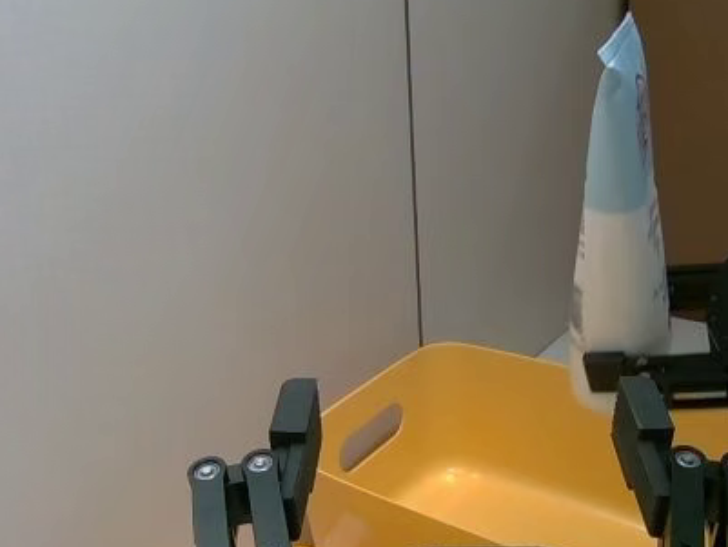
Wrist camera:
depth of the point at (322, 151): 19.3 inches
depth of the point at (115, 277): 15.2 inches
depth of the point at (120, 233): 15.1 inches
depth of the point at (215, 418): 18.0 inches
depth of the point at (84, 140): 14.2 inches
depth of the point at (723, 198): 33.0 inches
